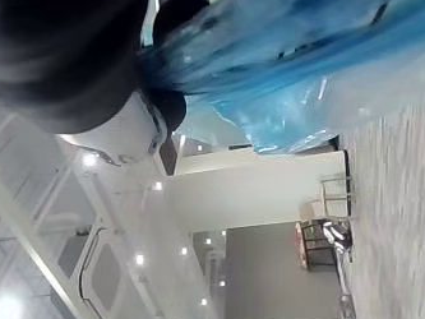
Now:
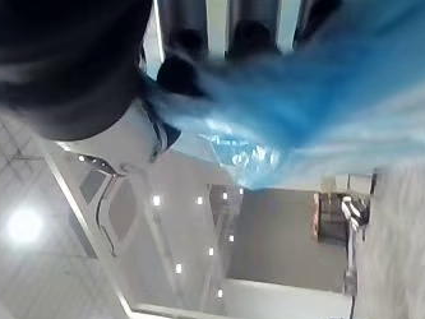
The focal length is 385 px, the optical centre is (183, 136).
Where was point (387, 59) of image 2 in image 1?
moved
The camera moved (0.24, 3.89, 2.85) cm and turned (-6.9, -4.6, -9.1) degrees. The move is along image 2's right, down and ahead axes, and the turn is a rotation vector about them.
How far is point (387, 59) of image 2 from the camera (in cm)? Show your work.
In image 1: it moved, so can't triangulate
Depth ≈ 8.0 cm
